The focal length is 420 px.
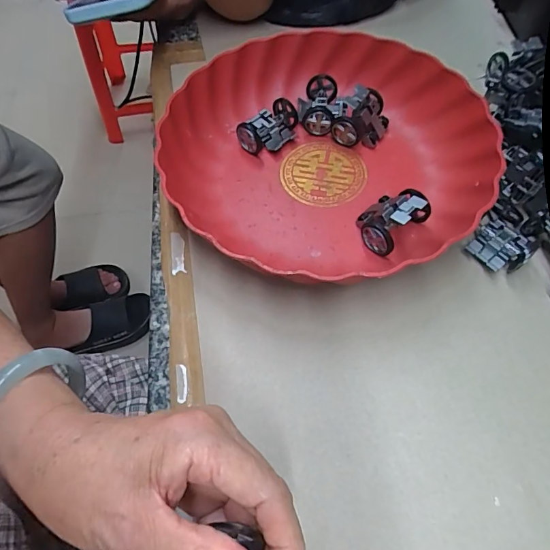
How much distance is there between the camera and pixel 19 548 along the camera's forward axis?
0.192 metres

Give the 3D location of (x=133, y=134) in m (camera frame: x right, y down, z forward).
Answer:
(-0.478, -0.476, 1.427)

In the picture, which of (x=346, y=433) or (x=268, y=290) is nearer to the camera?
(x=346, y=433)

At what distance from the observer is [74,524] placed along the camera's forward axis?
0.561 feet

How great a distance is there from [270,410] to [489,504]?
0.132 m

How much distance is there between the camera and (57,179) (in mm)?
735

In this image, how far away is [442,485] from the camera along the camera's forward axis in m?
0.239

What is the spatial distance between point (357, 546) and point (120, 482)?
5.29 inches

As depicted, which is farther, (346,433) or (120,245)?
(120,245)

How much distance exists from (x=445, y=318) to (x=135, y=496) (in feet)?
0.719

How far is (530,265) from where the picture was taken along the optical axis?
30.9 cm

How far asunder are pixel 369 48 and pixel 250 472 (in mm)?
359

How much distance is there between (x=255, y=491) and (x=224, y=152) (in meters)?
0.280

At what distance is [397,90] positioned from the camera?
382 millimetres

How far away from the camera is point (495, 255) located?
0.996ft

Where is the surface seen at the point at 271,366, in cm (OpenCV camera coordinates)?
(-0.2, 6.0, 27.6)

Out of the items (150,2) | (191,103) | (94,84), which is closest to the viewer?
(191,103)

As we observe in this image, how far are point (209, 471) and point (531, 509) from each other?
18.4cm

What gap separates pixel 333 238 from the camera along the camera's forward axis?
0.321 meters

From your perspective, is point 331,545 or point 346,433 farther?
point 346,433

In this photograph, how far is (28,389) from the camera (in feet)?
0.704

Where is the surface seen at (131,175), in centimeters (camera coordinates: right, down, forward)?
(-48.5, -33.6, 141.9)

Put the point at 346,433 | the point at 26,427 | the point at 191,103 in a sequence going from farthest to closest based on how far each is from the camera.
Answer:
the point at 191,103 → the point at 346,433 → the point at 26,427
